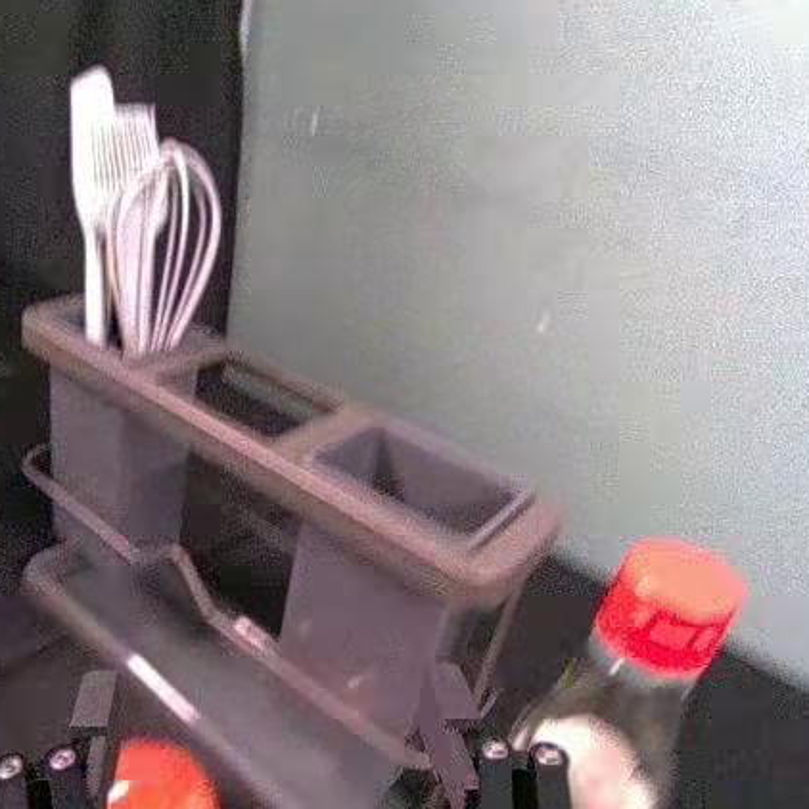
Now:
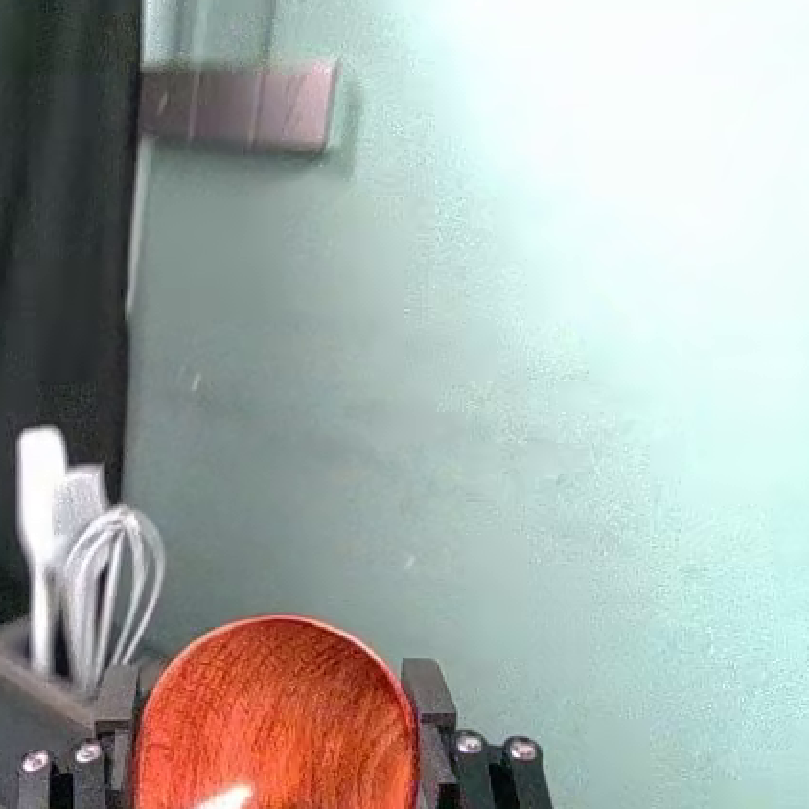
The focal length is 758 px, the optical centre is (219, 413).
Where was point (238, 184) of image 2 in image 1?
out of view
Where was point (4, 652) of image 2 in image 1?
[56, 323]
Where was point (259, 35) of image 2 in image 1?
out of view
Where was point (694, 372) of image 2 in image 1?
out of view
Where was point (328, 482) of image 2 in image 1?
[456, 230]
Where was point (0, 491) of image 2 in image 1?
hidden
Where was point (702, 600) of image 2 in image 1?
out of view
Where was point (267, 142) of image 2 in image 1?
out of view
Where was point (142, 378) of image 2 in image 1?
[255, 121]
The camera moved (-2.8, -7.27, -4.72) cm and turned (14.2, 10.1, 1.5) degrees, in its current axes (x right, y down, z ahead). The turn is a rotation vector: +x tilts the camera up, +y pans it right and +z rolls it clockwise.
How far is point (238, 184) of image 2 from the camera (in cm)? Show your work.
In image 1: out of view, so can't triangulate
Depth ≈ 90.3 cm
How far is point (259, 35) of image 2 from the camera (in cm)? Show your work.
In image 1: out of view, so can't triangulate
Depth ≈ 85.6 cm
